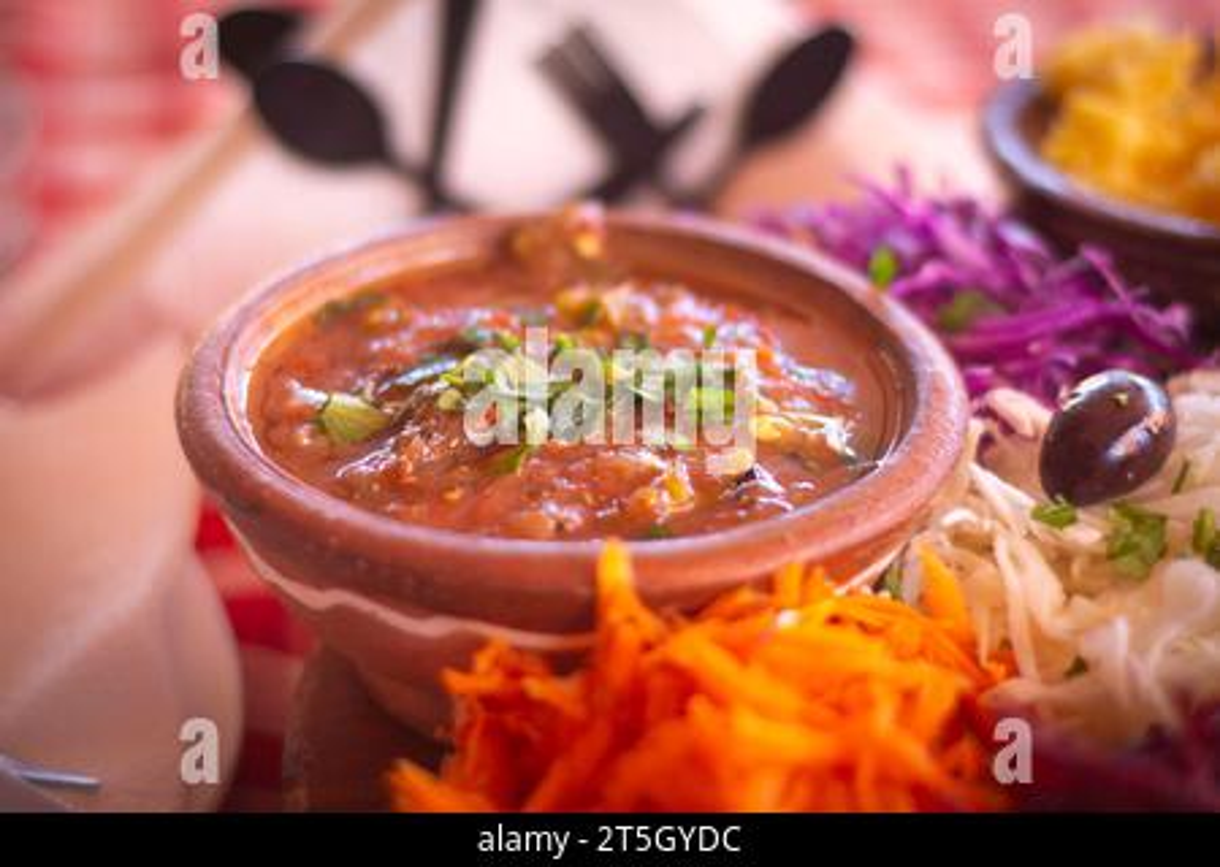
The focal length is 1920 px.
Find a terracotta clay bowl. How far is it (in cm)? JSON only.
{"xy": [519, 578], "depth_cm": 27.3}
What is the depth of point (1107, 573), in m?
0.317
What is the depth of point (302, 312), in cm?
34.2
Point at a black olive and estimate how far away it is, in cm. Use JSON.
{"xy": [1107, 437], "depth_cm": 31.8}
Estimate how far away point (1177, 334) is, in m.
0.374
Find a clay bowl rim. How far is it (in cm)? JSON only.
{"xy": [405, 543], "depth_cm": 27.6}
